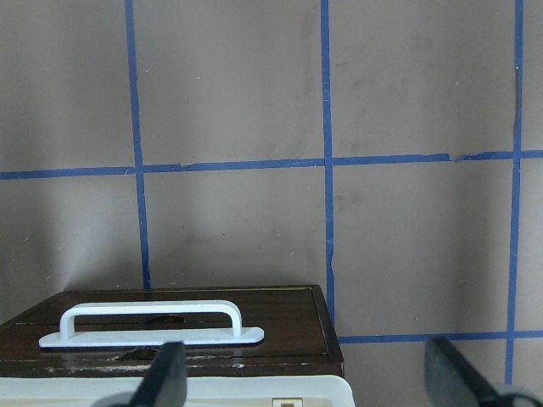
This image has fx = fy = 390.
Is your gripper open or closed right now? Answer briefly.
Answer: Open
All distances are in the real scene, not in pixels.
What distance is there between pixel [36, 353] and pixel [306, 152]? Tell me briefly.
Answer: Straight line: 35.8 cm.
How far apart, point to point, are pixel [504, 22] and pixel [316, 88]? Tell me briefly.
Answer: It's about 24.2 cm.
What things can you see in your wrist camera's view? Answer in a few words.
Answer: Grey surface, blue lines, dark brown and white box-like object, white handle, gripper fingers
Next, the distance between the handle seen at [150, 307] and pixel [512, 215]. Tell me briefly.
Answer: It comes to 45.3 cm.
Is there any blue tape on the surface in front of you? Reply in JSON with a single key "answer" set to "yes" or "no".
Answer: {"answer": "yes"}
